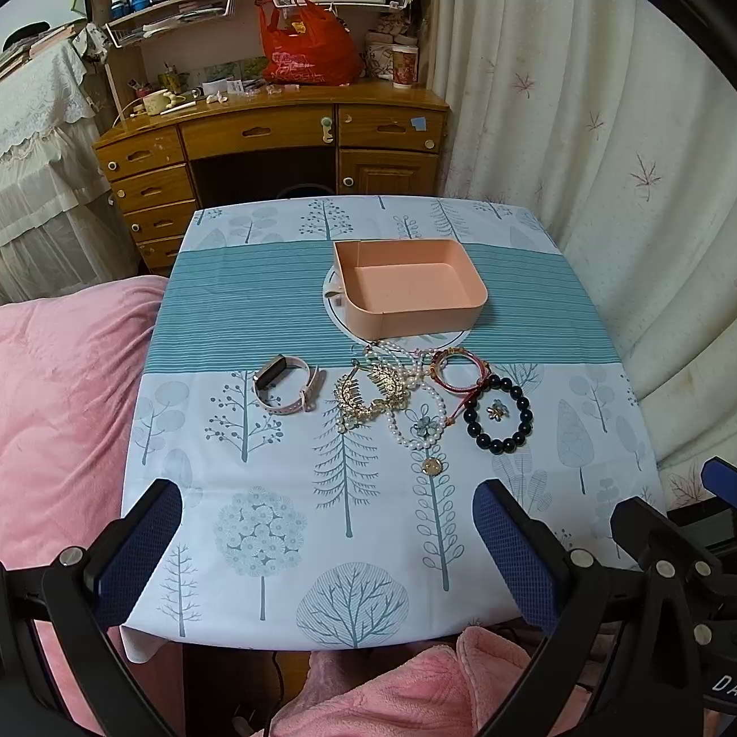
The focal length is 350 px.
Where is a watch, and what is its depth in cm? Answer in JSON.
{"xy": [280, 364], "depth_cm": 37.5}
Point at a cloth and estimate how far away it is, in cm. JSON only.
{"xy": [242, 576], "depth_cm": 28.3}
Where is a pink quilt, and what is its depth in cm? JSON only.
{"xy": [31, 369], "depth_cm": 55.9}
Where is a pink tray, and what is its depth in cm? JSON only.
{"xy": [403, 287], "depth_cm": 44.4}
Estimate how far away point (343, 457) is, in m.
0.338
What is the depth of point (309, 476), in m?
0.330
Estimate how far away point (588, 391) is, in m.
0.358
